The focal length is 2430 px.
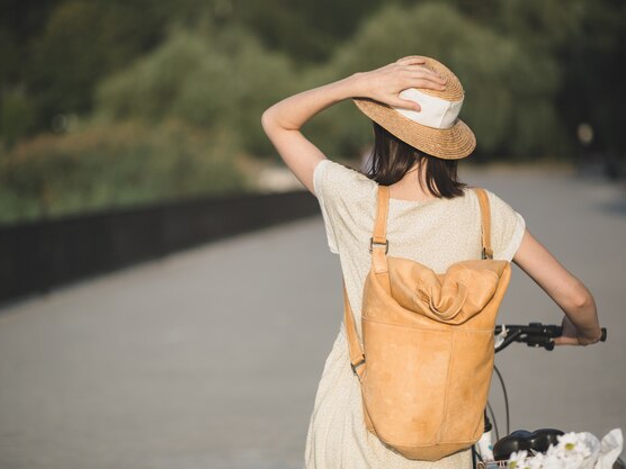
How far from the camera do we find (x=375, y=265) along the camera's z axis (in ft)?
17.3

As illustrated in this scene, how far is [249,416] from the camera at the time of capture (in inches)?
576

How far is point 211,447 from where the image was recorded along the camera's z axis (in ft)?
43.0

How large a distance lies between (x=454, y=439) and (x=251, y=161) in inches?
2587

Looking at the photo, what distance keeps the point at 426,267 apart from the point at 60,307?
21.1 metres

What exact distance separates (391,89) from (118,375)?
12.5m

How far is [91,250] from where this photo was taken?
32014 millimetres

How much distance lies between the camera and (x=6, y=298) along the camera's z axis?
86.2 ft

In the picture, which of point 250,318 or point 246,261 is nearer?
point 250,318

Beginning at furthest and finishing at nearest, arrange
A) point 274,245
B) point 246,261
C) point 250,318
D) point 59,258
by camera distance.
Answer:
1. point 274,245
2. point 246,261
3. point 59,258
4. point 250,318

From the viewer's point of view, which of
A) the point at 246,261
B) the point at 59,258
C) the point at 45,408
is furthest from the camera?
the point at 246,261

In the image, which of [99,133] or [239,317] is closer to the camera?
[239,317]

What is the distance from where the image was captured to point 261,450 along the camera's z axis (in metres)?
12.9

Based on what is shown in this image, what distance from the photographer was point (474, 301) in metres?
5.12

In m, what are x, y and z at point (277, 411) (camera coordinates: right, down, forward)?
(-0.22, 1.08, 14.88)

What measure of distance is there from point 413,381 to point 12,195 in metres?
37.9

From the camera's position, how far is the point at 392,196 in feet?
18.5

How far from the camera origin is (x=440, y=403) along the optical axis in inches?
206

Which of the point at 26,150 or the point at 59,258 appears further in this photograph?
the point at 26,150

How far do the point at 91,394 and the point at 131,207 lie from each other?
19.9 metres

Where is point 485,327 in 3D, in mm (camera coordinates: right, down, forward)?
(370, 200, 5209)

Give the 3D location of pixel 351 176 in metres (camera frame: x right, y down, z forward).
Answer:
(0.09, -0.14, 5.69)

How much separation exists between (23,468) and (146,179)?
132 feet
